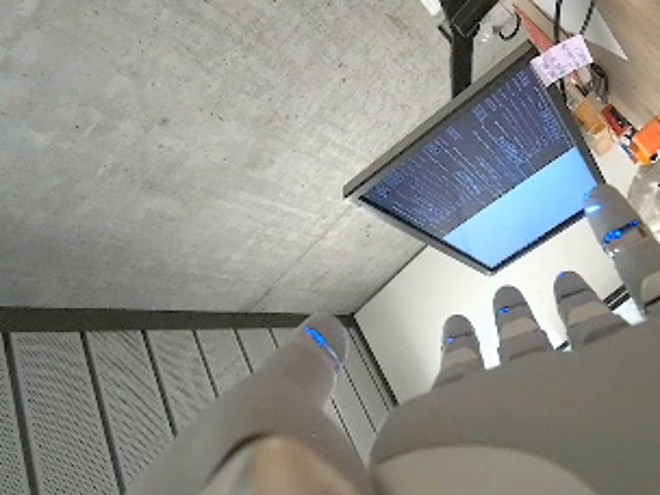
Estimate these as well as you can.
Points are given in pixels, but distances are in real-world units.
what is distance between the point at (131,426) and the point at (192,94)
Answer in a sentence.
I'd say 0.92 meters.
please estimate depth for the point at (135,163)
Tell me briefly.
1.38 meters.
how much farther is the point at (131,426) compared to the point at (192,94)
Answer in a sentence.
The gap is 0.30 meters.
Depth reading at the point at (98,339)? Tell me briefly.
Close to 1.71 meters.
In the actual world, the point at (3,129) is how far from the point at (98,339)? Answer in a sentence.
It comes to 0.73 meters.
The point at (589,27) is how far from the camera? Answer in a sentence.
The point at (589,27) sits about 0.86 meters away.
